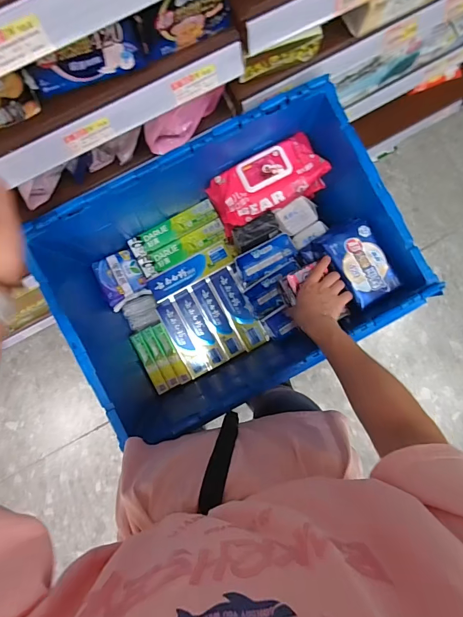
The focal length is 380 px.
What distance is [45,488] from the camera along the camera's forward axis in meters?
1.386

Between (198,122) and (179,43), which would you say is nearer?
(179,43)

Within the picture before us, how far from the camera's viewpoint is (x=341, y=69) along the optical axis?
678 millimetres

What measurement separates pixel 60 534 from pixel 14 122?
1.430 m

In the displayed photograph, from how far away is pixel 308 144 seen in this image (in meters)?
0.730

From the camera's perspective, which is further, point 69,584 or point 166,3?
point 166,3

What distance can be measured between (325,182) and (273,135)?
0.145 metres

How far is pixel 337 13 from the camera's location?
52.4 centimetres

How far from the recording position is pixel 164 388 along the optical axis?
854 mm

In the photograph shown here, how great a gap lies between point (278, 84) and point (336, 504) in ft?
2.120

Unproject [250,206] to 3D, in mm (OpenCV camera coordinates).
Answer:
(37, -195, 723)

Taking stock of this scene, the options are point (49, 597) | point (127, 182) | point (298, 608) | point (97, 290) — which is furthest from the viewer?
point (97, 290)

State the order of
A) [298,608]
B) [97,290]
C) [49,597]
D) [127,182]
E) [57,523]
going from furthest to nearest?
1. [57,523]
2. [97,290]
3. [127,182]
4. [49,597]
5. [298,608]

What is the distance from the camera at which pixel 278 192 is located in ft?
2.355

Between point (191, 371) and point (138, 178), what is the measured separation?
1.433 ft

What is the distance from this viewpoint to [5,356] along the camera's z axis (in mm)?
1361

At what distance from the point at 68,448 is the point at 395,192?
158.1cm

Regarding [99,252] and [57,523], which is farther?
[57,523]

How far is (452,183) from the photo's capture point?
58.02 inches

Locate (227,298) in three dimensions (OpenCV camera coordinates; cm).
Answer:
(-0.8, -2.2, 86.2)

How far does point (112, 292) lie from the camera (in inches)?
32.64

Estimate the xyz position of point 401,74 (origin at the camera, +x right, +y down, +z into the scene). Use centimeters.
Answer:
(42.5, -58.4, 94.2)

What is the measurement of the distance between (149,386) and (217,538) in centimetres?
59.9
